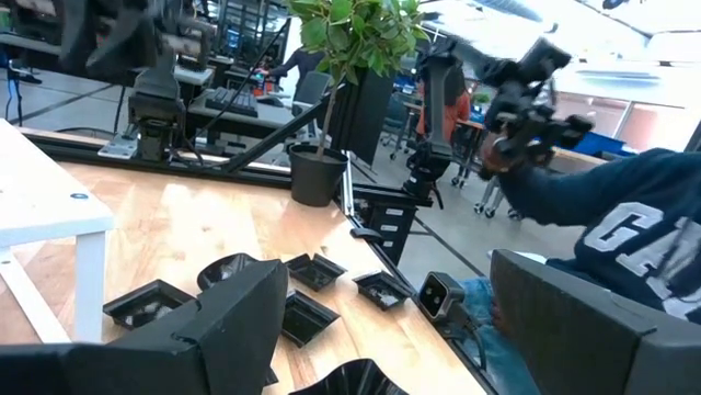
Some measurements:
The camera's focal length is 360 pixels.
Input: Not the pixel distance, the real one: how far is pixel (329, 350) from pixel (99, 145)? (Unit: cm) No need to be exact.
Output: ~62 centimetres
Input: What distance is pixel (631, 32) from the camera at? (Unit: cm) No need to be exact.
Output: ~393 centimetres
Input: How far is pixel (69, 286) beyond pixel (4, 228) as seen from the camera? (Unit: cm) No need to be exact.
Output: ~16 centimetres
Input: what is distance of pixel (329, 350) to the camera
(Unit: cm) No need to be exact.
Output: ~34 centimetres
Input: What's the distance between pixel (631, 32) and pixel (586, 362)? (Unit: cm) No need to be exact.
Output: ~530 centimetres
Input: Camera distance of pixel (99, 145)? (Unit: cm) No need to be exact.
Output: ~67 centimetres
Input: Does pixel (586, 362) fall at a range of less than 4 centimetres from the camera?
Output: no
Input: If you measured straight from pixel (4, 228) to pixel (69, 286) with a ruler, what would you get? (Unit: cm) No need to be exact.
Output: ~20 centimetres
